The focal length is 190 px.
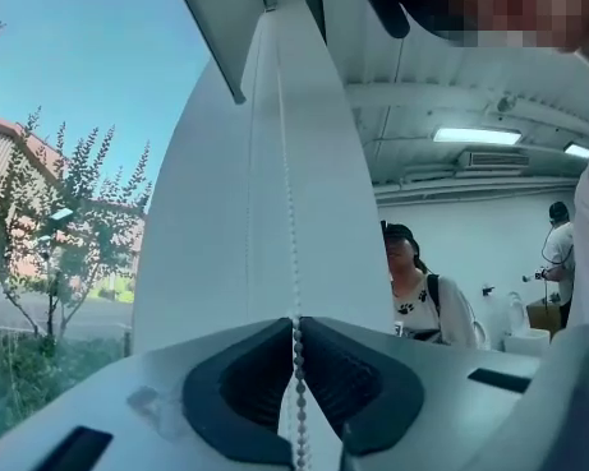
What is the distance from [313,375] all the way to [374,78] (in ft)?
5.929

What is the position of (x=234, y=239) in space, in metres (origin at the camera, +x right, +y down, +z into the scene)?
(-0.082, 0.006, 0.256)

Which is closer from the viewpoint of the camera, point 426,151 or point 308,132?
point 308,132

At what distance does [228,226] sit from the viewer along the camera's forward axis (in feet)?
0.861

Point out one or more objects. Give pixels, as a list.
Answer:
- blind [212,231]
- person [419,289]
- chain [291,217]

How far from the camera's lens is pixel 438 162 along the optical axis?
2118 millimetres

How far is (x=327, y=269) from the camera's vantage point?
23.1 centimetres

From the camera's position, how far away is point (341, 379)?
0.070 metres

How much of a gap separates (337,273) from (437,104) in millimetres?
1944

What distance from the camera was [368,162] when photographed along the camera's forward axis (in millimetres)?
2190

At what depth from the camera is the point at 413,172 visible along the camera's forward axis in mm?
2182

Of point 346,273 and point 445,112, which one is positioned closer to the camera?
point 346,273

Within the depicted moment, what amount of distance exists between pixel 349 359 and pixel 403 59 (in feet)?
5.939

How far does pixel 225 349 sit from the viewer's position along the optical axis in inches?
2.65

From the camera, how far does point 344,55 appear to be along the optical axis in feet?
3.350

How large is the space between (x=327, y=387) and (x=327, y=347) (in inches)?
0.89

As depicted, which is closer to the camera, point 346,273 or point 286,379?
point 286,379

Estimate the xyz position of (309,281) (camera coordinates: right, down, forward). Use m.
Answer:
(0.018, 0.055, 0.229)
